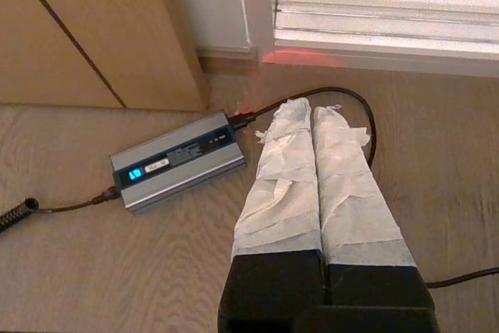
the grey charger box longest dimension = 9.1 inches.
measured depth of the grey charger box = 29.2 inches.
